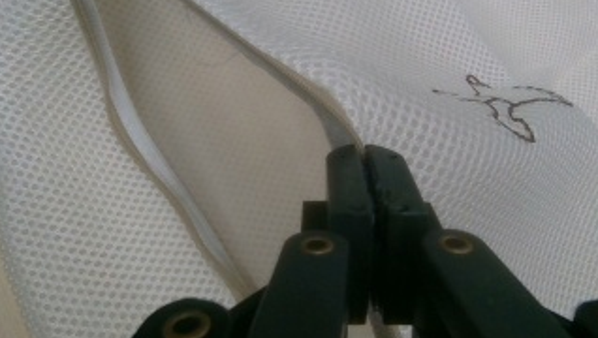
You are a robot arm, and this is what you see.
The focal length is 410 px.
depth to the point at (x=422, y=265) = 7.1 cm
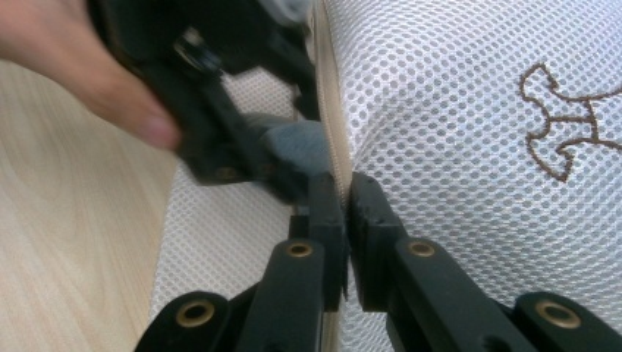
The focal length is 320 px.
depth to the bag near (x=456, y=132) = 12.2 cm
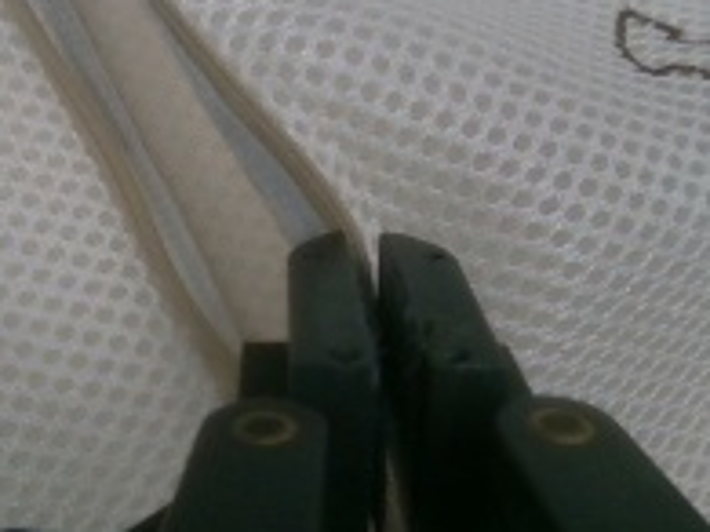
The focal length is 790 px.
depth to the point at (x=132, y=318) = 11.1 cm
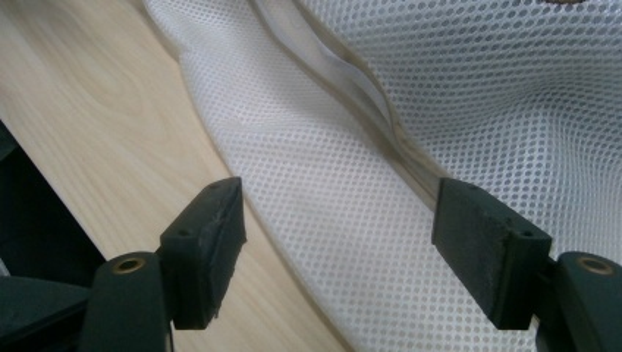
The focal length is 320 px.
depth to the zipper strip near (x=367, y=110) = 19.3 cm
